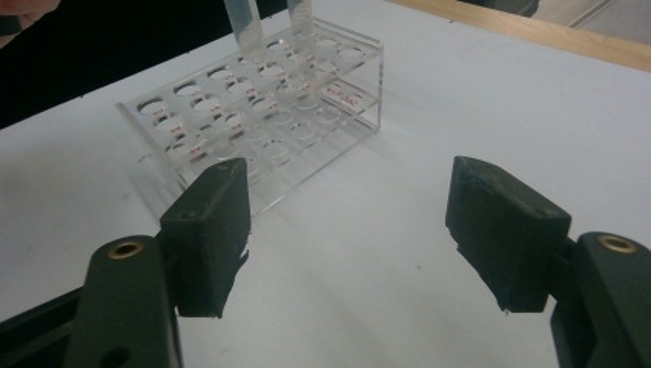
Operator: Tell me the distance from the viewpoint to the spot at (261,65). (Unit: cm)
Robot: about 22.3 centimetres
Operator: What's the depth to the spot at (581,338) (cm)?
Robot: about 6.1 centimetres
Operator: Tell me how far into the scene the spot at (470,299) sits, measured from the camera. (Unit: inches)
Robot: about 6.9 inches
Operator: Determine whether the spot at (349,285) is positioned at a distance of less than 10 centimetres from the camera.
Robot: no
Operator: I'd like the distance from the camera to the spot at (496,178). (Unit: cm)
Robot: about 8.5 centimetres
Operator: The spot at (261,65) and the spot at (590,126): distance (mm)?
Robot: about 248 millimetres
